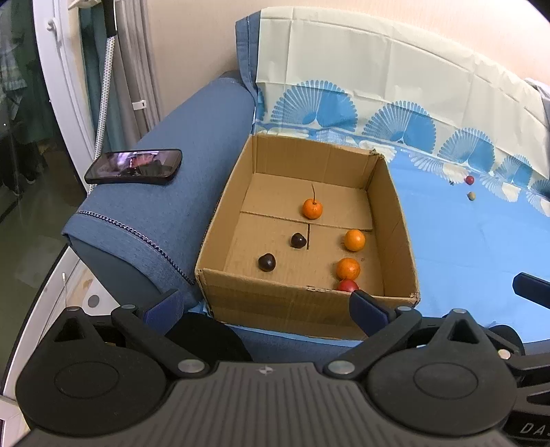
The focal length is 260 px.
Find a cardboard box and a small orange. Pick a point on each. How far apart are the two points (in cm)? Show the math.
Cardboard box: pixel (258, 213), depth ≈ 49.5 cm
Small orange: pixel (348, 269), depth ≈ 37.9 cm
Difference in the image plane ≈ 17.0 cm
Depth difference = 49.5 - 37.9 = 11.6 cm
Total distance = sqrt(difference in the image plane^2 + depth difference^2) = sqrt(17.0^2 + 11.6^2) = 20.6 cm
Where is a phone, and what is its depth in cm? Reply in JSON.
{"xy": [157, 166], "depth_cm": 35.0}
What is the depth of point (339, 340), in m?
0.36
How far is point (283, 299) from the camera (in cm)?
29.9
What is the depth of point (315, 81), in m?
0.67
